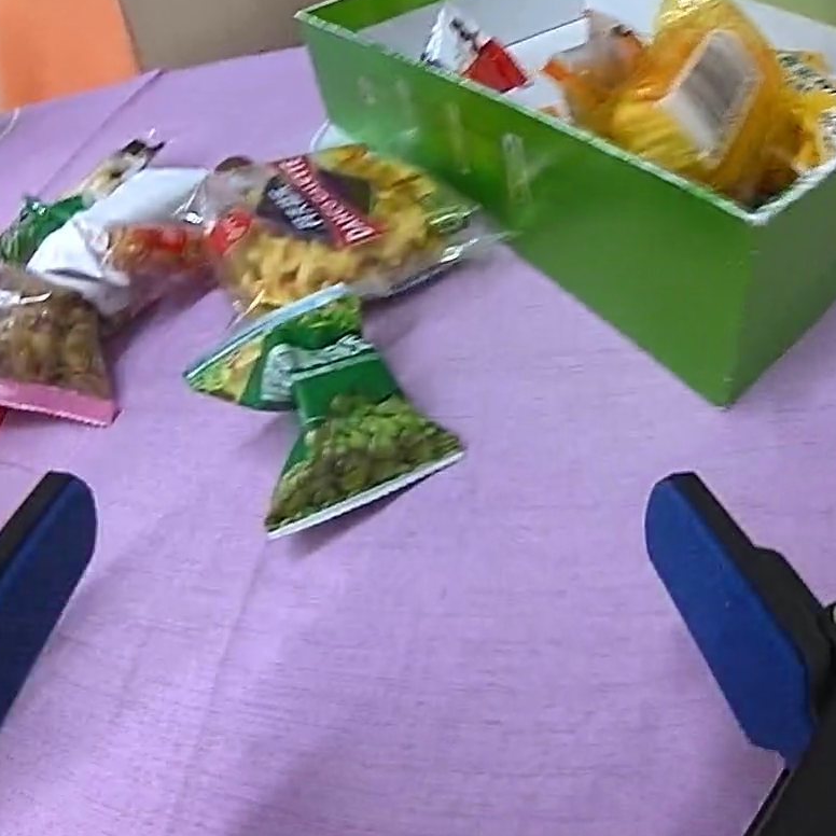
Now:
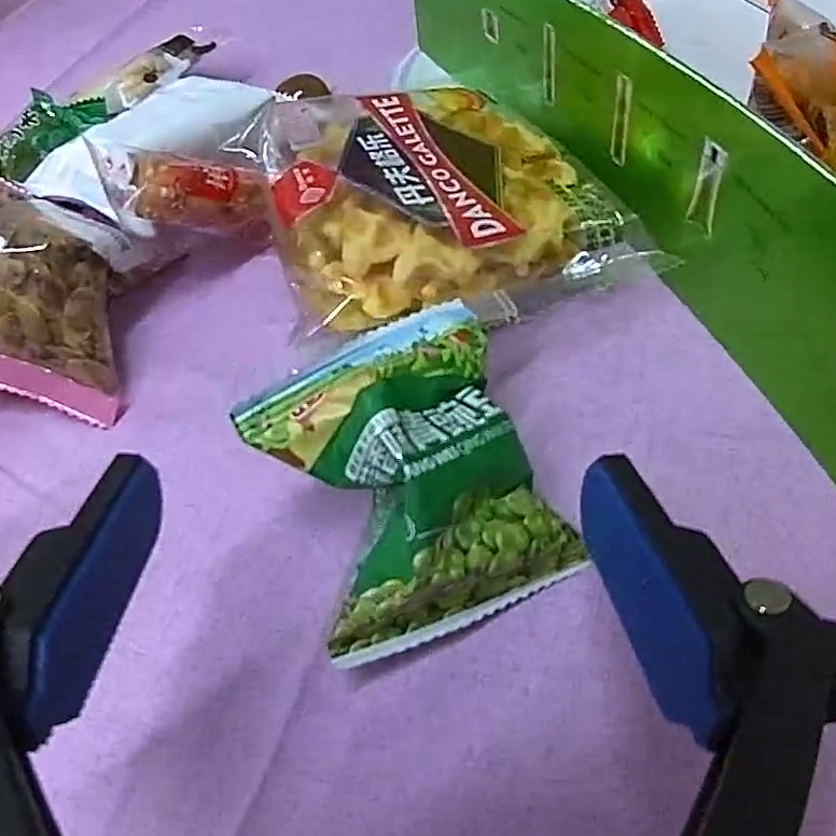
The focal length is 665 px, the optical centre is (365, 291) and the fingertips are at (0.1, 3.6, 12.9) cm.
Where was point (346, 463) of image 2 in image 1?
[261, 388]
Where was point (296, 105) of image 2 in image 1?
[224, 177]
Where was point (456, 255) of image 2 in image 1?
[340, 257]
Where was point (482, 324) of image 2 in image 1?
[359, 297]
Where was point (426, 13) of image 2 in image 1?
[327, 92]
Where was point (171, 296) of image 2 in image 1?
[148, 330]
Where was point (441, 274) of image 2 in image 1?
[332, 272]
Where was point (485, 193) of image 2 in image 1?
[361, 211]
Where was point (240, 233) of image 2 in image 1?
[194, 276]
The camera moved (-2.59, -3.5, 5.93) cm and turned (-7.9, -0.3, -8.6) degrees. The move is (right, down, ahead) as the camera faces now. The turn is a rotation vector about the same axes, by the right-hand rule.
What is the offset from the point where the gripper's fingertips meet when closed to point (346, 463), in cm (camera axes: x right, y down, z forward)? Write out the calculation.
In image 1: (261, 388)
Lens distortion: small
Corrected for the turn = (261, 388) rotated by (7.9, 0.3, 8.6) degrees = (259, 280)
Parallax in y = 280 − 463 = -183 px
Pixels from centre = 280 − 291 = -11 px
Depth = (focal length × move down − pixels from centre × move ahead) ÷ parallax = (665 × (-3.5) − (-11) × 5.93) ÷ (-183) = (-2327.5 − (-65.23)) ÷ (-183) = -2262.27 ÷ (-183) = 12.4 cm
Right of the camera = (x − centre x) × depth ÷ focal length = (346 − 365) × 12.4 ÷ 665 = -0.4 cm
Down from the camera = (y − centre y) × depth ÷ focal length = (463 − 291) × 12.4 ÷ 665 = 3.2 cm
Offset = (right, down, depth) − fingertips = (-0.4, 3.2, 12.4) − (0.1, 3.6, 12.9) = (-0.5, -0.4, -0.5) cm
Would closing now pinch that exact spot? yes
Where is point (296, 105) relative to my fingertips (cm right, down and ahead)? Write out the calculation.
In image 1: (224, 177)
Lens distortion: small
Corrected for the turn = (224, 177) rotated by (7.9, 0.3, 8.6) degrees = (249, 60)
Parallax in x = 249 − 296 = -47 px
Pixels from centre = 249 − 365 = -116 px
Depth = (focal length × move right − pixels from centre × move ahead) ÷ parallax = (665 × (-2.59) − (-116) × 5.93) ÷ (-47) = (-1722.35 − (-687.88)) ÷ (-47) = -1034.47 ÷ (-47) = 22.0 cm
Right of the camera ≈ -2.3 cm
Down from the camera ≈ -6.3 cm
Offset = (right, down, depth) − fingertips = (-2.3, -6.3, 22.0) − (0.1, 3.6, 12.9) = (-2.4, -9.9, 9.1) cm
Would closing now pinch that exact spot? no
